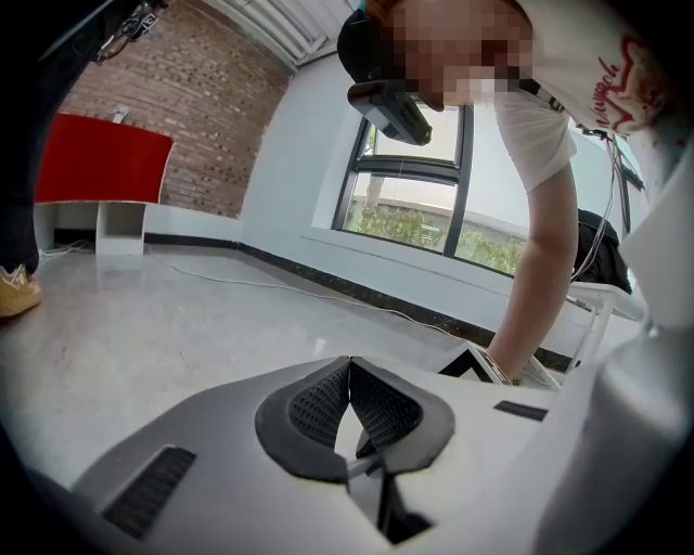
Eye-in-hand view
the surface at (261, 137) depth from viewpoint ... 1.457 meters
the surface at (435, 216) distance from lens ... 1.104 meters
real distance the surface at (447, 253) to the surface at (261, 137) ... 2.326 meters
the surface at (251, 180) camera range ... 1.566 meters
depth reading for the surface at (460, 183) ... 0.939 meters
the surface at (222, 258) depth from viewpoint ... 1.106 meters
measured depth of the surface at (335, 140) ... 1.050 meters
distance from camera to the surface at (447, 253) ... 1.007 meters
